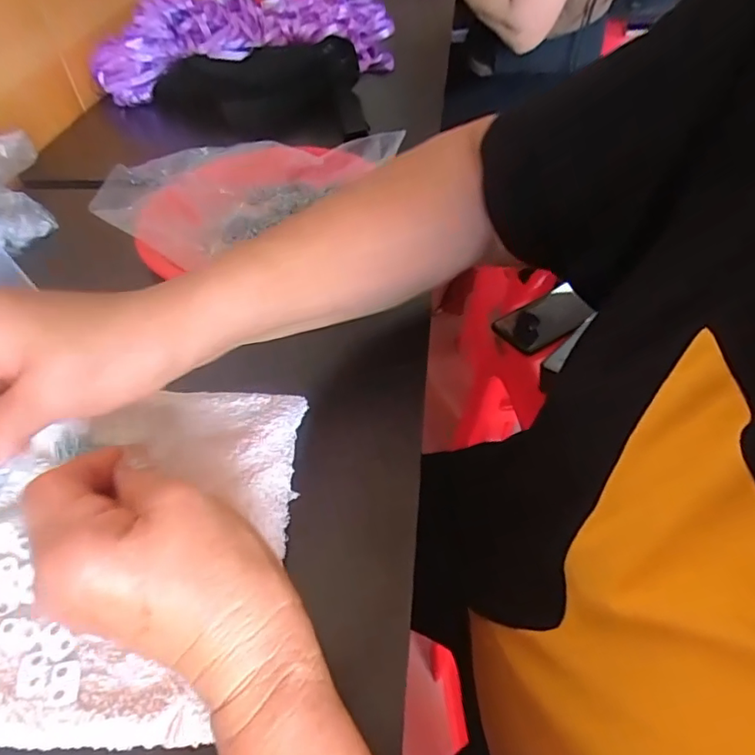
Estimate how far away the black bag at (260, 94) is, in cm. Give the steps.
Opposite edges: (153, 101), (359, 70)
Real size ≈ 28.1 cm
Size in the image = √((359 - 153)² + (101 - 70)²) = 208 px
Focal length ≈ 540 px
Depth = focal length · real size / size in the image = 540 · 28.1 / 208 = 73.0 cm
